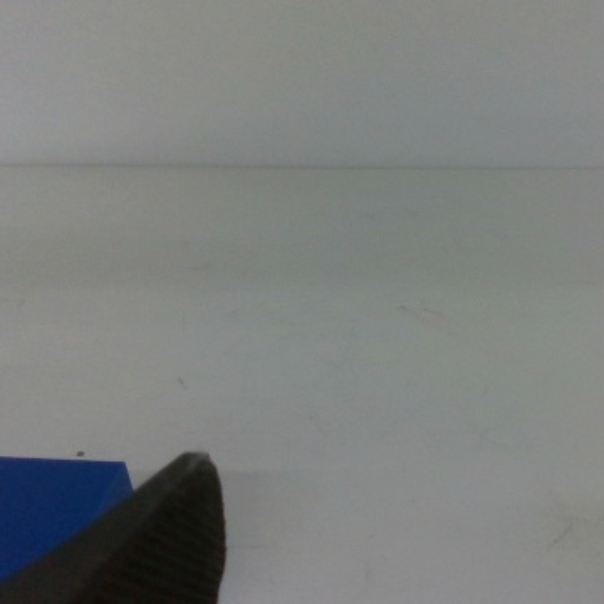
How far laterally do the gripper fingers have to travel to be aligned with the blue cube @ (20,524)? Report lengths in millimeters. A rough figure will do. Reply in plain English. Taken left-right from the claw, the blue cube @ (20,524) is located 130 millimetres left.
How far in front of the tool tip does the blue cube @ (20,524) sit along the approach axis, ignoring sideways offset? Report lengths in millimeters. A rough figure will do. Reply in plain English. The axial distance from the jaws to the blue cube @ (20,524) is 99 millimetres.
